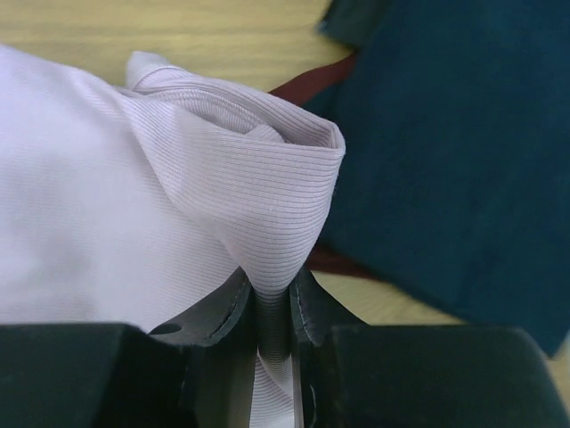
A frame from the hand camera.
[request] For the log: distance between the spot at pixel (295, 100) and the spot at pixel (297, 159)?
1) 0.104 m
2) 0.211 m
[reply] 1
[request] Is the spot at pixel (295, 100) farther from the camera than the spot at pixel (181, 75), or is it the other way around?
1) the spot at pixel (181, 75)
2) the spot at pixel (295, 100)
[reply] 2
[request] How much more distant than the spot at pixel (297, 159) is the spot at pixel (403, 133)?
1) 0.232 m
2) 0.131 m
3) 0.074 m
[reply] 3
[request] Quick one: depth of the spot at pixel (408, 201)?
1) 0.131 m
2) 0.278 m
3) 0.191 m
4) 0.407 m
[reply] 3
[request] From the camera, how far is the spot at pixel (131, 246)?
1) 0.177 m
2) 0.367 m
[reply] 1
